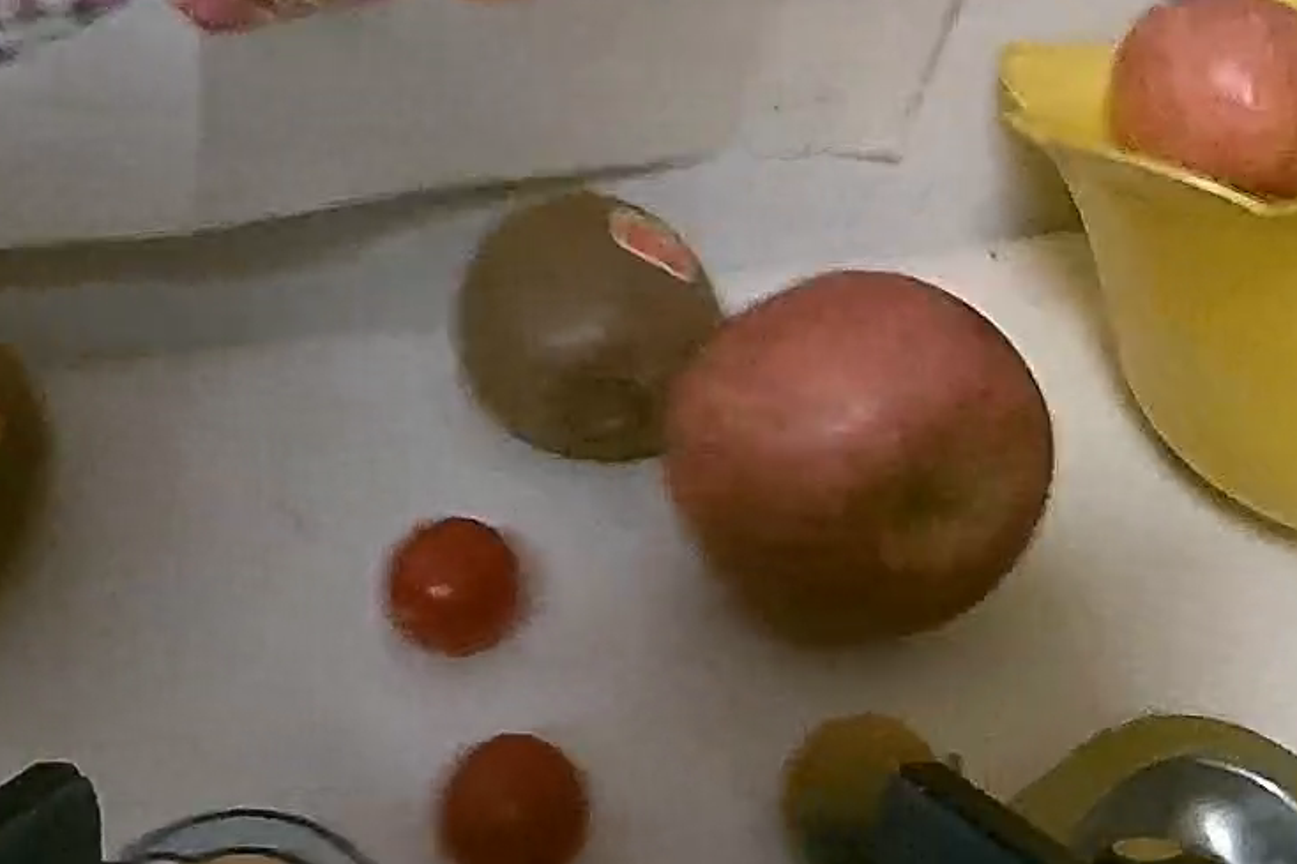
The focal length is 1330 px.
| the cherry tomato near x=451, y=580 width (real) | 2.5 cm |
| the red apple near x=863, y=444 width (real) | 6.7 cm |
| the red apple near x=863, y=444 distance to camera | 21.4 cm |
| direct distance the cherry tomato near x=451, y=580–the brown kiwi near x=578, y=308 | 6.3 cm |
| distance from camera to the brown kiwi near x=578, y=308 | 26.1 cm |
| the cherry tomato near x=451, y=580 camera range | 23.3 cm |
